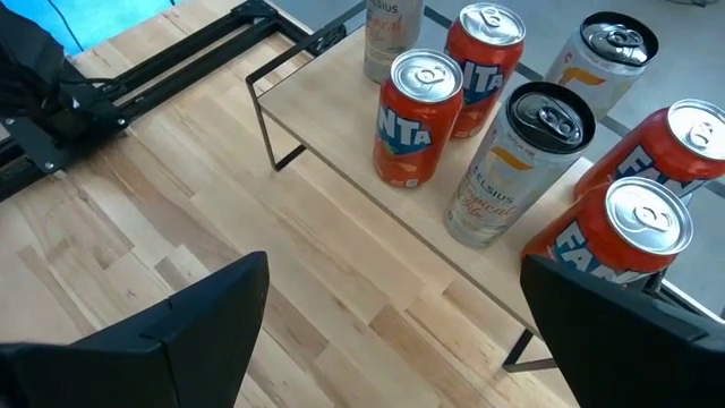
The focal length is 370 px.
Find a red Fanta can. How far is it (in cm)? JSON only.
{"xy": [417, 119], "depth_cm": 27.4}
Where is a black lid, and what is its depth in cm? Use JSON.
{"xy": [548, 120], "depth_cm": 21.8}
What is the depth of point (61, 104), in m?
0.476
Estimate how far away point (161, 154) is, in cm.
53.9
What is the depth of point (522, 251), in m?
0.343
